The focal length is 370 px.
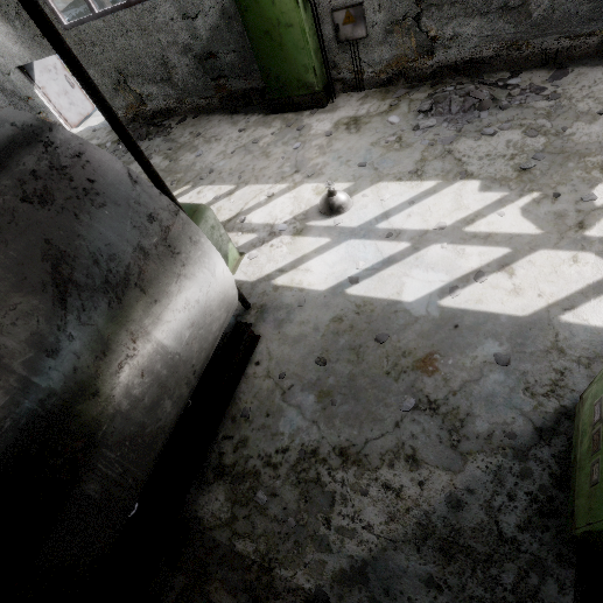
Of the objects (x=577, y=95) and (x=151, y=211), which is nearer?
(x=151, y=211)

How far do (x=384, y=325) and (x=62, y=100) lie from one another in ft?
47.3

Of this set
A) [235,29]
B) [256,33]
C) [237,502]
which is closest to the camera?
[237,502]

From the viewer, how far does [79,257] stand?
2897 mm

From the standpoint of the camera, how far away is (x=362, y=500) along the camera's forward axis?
12.9 ft

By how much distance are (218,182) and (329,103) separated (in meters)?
3.12

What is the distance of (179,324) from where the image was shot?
3.55m

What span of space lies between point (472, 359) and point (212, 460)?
11.3ft

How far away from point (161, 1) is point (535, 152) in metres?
8.42

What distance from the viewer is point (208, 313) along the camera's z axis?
3.96 meters

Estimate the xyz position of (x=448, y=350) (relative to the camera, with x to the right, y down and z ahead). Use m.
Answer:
(1.78, 0.61, 4.65)

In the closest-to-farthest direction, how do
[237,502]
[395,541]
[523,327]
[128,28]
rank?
[395,541] → [237,502] → [523,327] → [128,28]

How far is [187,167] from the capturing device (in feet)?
30.5

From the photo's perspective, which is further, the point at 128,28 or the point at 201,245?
the point at 128,28

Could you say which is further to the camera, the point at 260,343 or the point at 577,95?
the point at 577,95

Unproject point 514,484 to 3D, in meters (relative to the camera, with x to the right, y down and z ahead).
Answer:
(2.07, 1.80, 3.65)

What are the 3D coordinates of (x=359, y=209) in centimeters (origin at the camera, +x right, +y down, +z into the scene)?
(97, -155, 657)

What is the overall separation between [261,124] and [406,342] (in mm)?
6962

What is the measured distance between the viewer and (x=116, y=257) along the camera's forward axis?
3079mm

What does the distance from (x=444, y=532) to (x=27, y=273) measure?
4.32 m

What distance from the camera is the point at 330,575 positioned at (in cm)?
360

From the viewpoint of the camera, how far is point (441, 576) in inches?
133

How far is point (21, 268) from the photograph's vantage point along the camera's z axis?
8.75 ft
